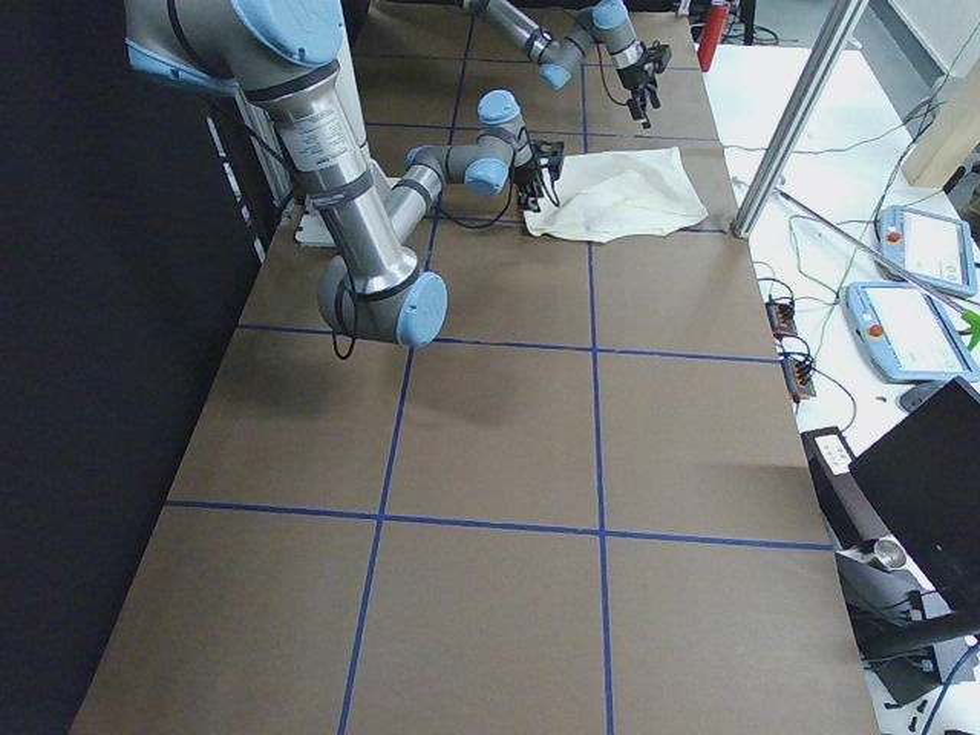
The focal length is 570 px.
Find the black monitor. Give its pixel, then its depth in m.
(925, 472), 0.861 m
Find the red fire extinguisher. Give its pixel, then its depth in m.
(715, 26), 1.969 m
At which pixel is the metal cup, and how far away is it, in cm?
(891, 553), 106.1 cm
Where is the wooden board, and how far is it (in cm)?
(951, 141), 160.3 cm
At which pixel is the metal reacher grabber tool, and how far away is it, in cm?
(970, 328), 133.1 cm
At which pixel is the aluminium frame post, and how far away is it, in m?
(789, 132), 1.190 m
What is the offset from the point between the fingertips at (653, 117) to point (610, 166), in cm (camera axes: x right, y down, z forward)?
-11.0, 12.2, 3.7
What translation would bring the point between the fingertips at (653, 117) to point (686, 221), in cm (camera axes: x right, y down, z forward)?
6.2, 30.7, -8.8
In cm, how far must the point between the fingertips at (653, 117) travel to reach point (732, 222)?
37.7
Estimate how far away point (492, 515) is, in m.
1.02
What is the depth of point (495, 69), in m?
1.89
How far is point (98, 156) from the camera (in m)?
0.86
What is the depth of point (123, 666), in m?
0.88
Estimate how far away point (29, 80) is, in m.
0.72
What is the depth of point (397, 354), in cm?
122.4
